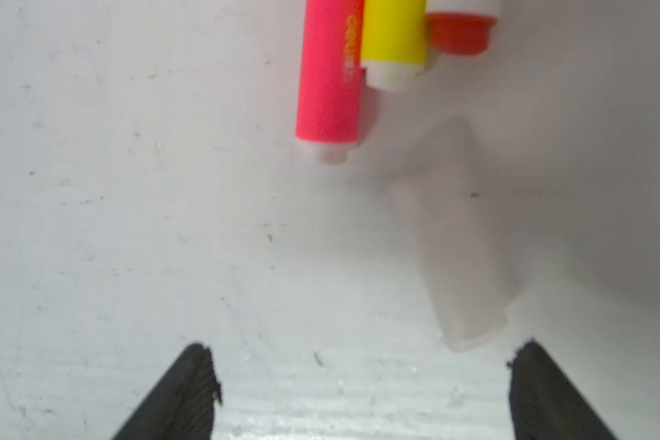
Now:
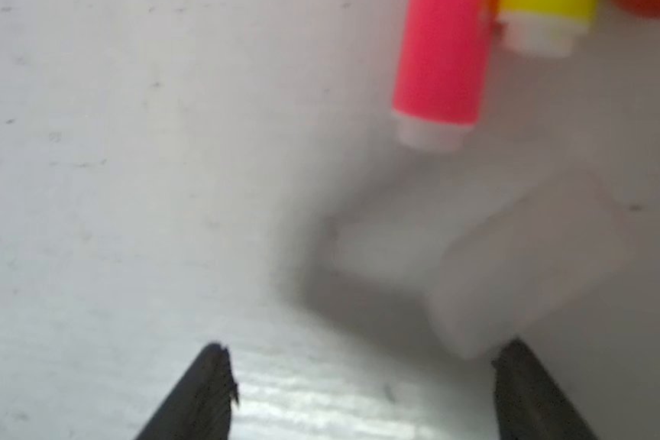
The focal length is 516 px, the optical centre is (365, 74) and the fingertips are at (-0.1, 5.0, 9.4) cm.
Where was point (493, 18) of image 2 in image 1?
[358, 65]
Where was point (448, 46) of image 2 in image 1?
[328, 88]
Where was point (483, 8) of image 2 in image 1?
[349, 59]
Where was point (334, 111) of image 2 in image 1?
[263, 142]
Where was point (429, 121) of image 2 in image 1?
[322, 143]
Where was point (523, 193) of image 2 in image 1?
[394, 190]
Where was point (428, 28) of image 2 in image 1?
[312, 76]
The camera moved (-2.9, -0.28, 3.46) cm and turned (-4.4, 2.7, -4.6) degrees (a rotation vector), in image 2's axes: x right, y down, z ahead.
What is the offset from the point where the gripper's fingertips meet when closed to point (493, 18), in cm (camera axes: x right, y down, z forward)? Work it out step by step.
In image 1: (358, 65)
Lens distortion: small
With the camera's turn undone = (358, 65) rotated by (4.4, -2.7, 4.6) degrees = (336, 24)
Disparity in x = 336 - 493 = -157 px
Pixels from centre = 336 - 365 = -29 px
Depth = (focal length · move right - pixels from centre · move ahead) / disparity = (516 · (-2.9) - (-29) · 3.46) / (-157) = (-1496.4 - (-100.34)) / (-157) = -1396.06 / (-157) = 8.9 cm
Right of the camera = (x - centre x) · depth / focal length = (493 - 365) · 8.9 / 516 = 2.2 cm
Down from the camera = (y - centre y) · depth / focal length = (18 - 74) · 8.9 / 516 = -1.0 cm
Offset = (right, down, depth) - fingertips = (2.2, -1.0, 8.9) - (-0.1, 5.0, 9.4) = (2.3, -6.0, -0.5) cm
Would the fingertips close on that exact spot? no
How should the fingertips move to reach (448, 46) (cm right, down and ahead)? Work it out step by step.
In image 1: (328, 88)
Lens distortion: small
With the camera's turn undone = (328, 88) rotated by (4.4, -2.7, 4.6) degrees = (304, 44)
Disparity in x = 304 - 448 = -144 px
Pixels from centre = 304 - 365 = -61 px
Depth = (focal length · move right - pixels from centre · move ahead) / disparity = (516 · (-2.9) - (-61) · 3.46) / (-144) = (-1496.4 - (-211.06)) / (-144) = -1285.34 / (-144) = 8.9 cm
Right of the camera = (x - centre x) · depth / focal length = (448 - 365) · 8.9 / 516 = 1.4 cm
Down from the camera = (y - centre y) · depth / focal length = (46 - 74) · 8.9 / 516 = -0.5 cm
Offset = (right, down, depth) - fingertips = (1.4, -0.5, 8.9) - (-0.1, 5.0, 9.4) = (1.5, -5.5, -0.5) cm
Would the fingertips close on that exact spot? no
